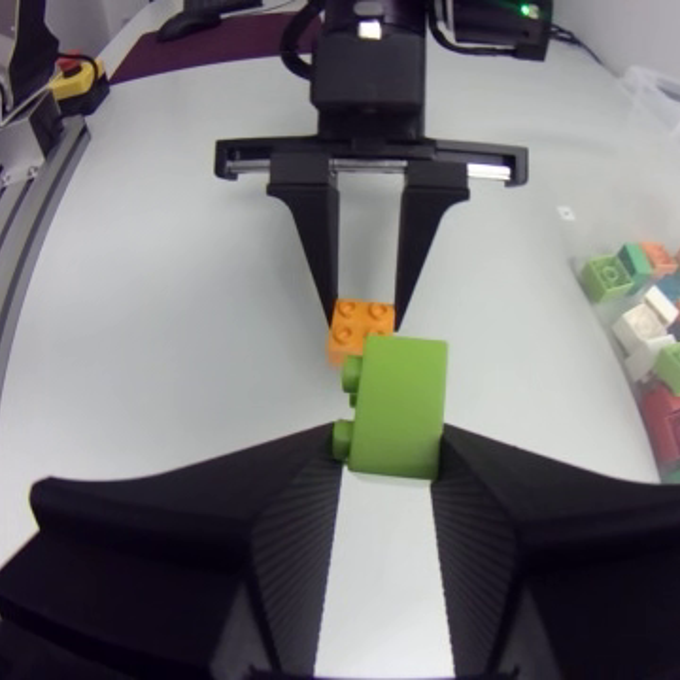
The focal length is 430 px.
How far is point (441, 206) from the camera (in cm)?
20.3
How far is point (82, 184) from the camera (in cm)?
34.7
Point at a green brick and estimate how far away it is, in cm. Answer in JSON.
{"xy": [397, 408], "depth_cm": 9.3}
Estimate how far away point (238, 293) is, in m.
0.294
